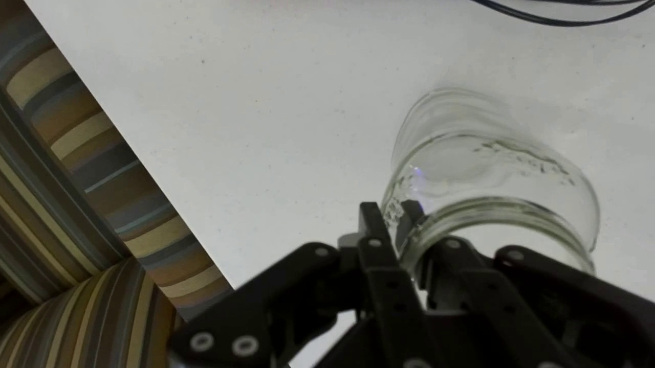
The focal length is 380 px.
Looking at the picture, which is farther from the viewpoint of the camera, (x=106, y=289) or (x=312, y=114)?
(x=106, y=289)

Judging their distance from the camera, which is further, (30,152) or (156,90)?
(30,152)

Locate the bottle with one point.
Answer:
(491,168)

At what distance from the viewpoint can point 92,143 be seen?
15.36 inches

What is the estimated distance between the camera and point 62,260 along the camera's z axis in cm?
76.0

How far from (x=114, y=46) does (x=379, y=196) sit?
23.6 centimetres

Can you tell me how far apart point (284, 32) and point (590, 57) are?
7.75 inches

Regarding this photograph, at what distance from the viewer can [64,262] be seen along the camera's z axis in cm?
76.0

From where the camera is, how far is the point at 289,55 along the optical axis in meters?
0.267

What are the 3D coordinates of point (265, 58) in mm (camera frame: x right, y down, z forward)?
(-45, -92, 272)

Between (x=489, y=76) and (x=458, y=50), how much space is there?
27mm

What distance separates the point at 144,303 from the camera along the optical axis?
0.556 m

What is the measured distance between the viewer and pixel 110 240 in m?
0.714

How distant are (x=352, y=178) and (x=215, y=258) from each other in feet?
0.530

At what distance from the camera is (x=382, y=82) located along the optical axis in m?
0.263

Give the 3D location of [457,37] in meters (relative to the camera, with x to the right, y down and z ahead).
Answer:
(0.084, -0.096, 0.243)

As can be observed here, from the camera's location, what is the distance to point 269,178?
0.313 metres

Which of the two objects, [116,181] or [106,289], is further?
[106,289]
